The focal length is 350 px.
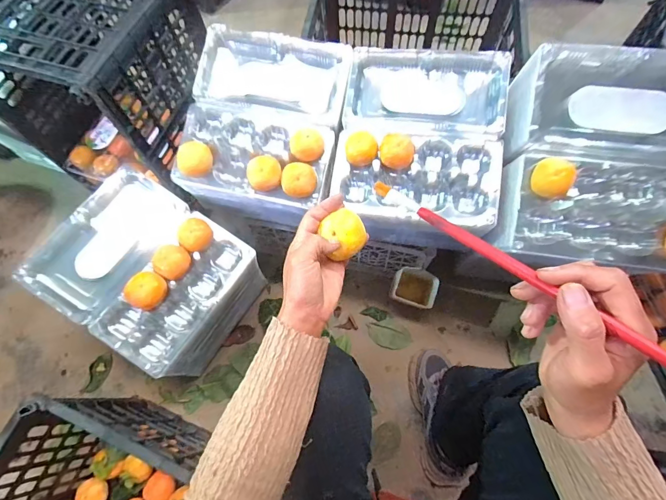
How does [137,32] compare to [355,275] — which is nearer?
[137,32]

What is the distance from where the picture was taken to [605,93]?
19.42 inches

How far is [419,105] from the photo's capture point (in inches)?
24.46

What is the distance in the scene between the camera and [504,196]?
0.55m

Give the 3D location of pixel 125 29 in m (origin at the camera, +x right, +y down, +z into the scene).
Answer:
(-0.317, -0.338, 0.541)

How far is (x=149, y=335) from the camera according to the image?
0.59 meters

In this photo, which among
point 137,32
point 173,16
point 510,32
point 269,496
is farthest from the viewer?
point 510,32

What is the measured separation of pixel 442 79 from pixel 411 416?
2.163 ft

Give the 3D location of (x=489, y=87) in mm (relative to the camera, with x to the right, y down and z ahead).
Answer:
(260, -270, 587)

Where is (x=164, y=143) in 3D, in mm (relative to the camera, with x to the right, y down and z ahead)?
(-333, -210, 699)

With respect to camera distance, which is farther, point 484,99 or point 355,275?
point 355,275

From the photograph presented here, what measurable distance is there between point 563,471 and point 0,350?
1.13m

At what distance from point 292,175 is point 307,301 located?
0.934 feet

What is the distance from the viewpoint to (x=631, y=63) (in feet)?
1.57

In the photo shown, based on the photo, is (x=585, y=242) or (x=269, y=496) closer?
(x=269, y=496)

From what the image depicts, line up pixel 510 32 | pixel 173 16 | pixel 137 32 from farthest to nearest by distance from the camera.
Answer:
pixel 510 32
pixel 173 16
pixel 137 32

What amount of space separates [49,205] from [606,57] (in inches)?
51.76

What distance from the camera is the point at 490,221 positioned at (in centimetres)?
53.2

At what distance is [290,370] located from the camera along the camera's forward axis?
339mm

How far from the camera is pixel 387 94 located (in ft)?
2.06

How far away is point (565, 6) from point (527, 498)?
135.3cm

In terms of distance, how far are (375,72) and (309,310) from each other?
47.3 centimetres

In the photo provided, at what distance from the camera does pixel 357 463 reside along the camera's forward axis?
0.40m
